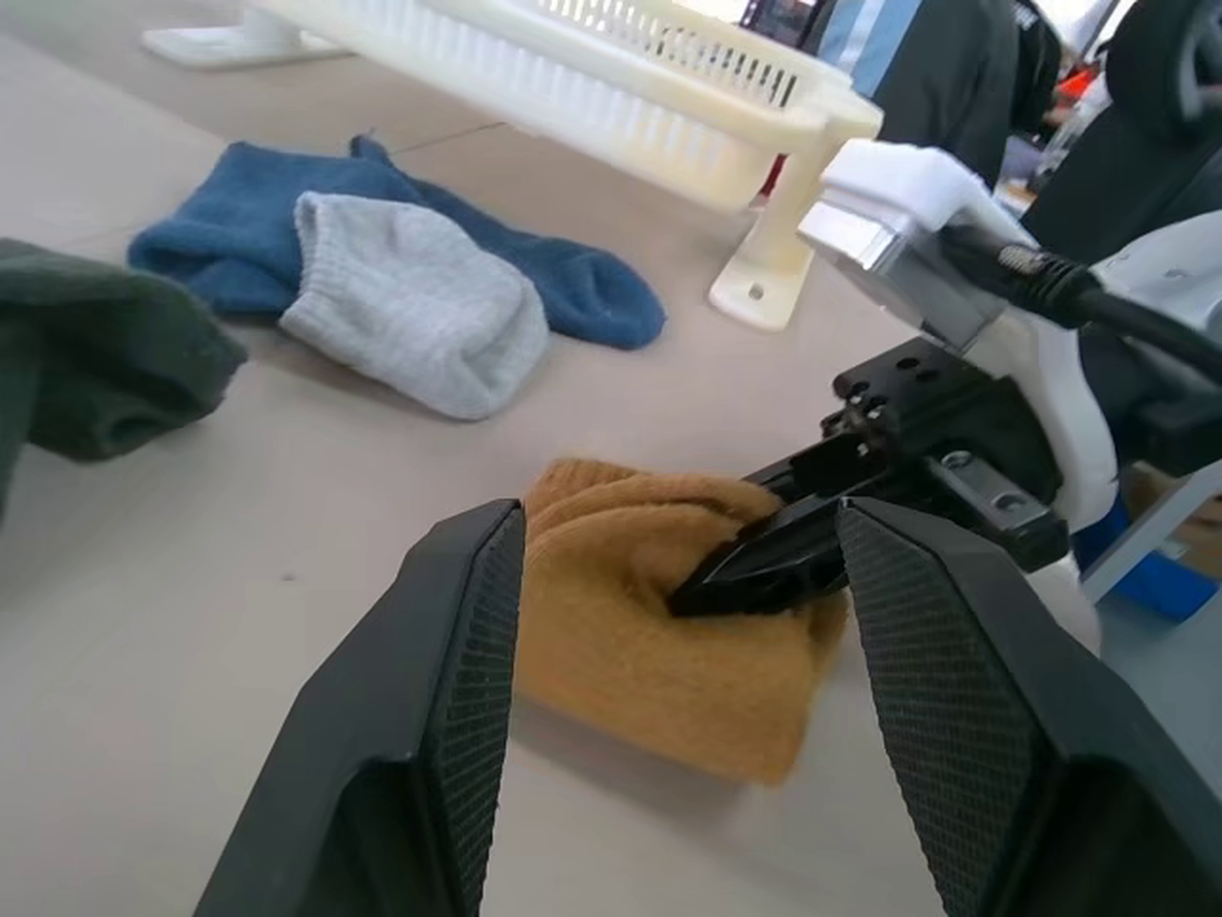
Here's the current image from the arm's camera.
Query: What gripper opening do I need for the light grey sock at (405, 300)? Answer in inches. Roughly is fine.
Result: 4 in.
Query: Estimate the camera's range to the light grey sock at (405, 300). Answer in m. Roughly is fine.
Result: 0.26 m.
